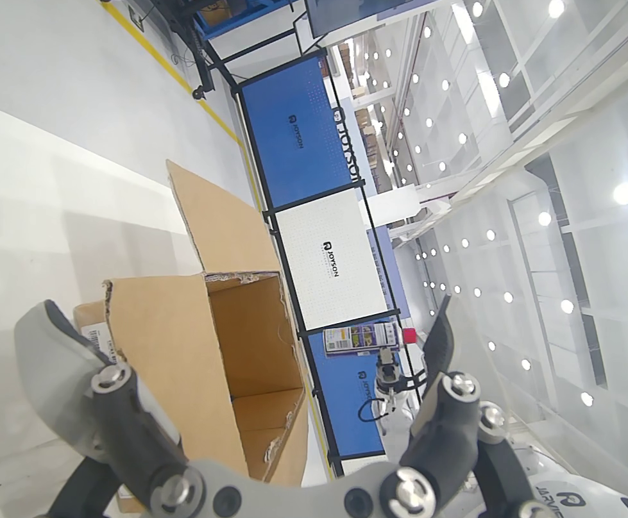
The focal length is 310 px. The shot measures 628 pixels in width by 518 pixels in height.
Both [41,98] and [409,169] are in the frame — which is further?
[409,169]

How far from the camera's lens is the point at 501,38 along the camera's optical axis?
420.2 centimetres

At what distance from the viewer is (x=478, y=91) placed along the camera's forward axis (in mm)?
4727

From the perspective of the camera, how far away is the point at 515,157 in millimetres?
4371

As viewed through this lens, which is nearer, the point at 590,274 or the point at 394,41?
the point at 590,274

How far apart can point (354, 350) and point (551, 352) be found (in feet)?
19.251

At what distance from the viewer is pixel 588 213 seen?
4022mm

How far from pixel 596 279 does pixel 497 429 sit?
5414 mm

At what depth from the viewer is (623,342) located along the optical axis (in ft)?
12.364

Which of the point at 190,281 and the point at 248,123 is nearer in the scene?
the point at 190,281

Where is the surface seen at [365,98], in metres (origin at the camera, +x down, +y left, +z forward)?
(-3.044, -0.981, 6.096)

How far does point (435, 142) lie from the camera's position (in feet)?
20.616

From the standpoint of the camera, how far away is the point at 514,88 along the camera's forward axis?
4.322m

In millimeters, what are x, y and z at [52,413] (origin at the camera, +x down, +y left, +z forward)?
(38, 65, 67)

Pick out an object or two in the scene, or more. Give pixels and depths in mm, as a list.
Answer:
- box (172, 340): 210 mm
- spray can (361, 339): 640 mm

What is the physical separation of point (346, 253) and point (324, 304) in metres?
0.595

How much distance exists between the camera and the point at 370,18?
2.977 meters

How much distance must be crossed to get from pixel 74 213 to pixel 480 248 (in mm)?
6875
